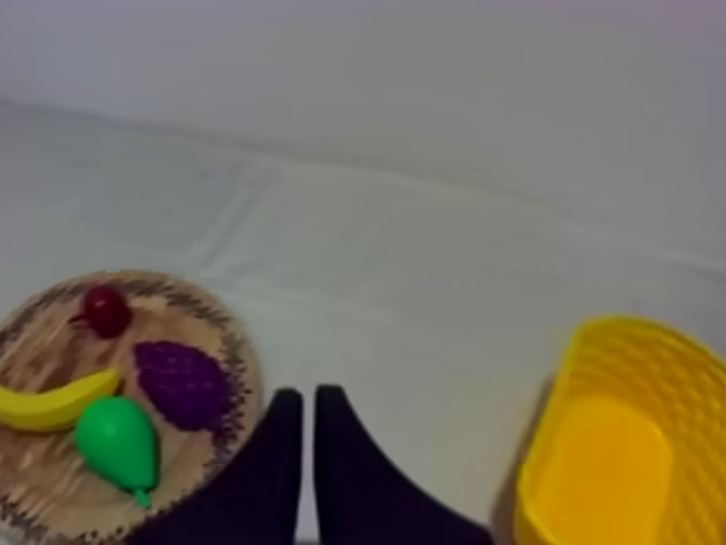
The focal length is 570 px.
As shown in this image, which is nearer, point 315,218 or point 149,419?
point 149,419

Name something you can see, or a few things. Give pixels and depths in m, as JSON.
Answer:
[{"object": "board", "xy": [18, 471], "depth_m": 0.391}, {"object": "pear", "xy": [118, 444], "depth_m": 0.379}, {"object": "basket", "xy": [633, 450], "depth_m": 0.445}]

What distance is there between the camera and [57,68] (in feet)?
2.318

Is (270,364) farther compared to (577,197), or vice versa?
(577,197)

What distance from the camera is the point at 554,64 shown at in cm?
51.6

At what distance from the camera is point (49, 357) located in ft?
1.559

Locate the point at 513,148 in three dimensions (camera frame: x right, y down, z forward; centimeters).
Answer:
(16.8, -13.7, 59.9)

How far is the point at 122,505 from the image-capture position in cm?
38.7

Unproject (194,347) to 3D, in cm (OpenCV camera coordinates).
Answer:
(-15.2, 6.8, 49.1)

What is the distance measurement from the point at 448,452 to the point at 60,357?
367mm

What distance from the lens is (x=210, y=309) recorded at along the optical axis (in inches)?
20.28

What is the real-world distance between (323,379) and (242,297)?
119 mm

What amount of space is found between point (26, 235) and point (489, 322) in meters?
0.526

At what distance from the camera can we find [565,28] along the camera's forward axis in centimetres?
48.5

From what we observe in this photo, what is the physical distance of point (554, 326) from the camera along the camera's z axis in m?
0.537

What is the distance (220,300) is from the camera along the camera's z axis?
535 mm

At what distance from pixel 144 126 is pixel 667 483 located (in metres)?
0.753

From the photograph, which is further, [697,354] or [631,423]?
[631,423]
